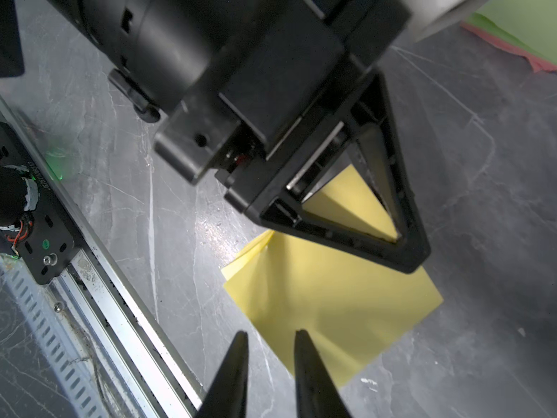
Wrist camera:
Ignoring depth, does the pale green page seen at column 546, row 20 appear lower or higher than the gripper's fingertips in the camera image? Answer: higher
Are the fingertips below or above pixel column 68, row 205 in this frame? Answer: below
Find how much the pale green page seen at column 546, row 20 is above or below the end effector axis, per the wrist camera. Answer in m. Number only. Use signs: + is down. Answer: -0.124
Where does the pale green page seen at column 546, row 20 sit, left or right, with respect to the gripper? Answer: right
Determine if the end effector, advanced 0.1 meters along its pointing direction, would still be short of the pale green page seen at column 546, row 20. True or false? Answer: true
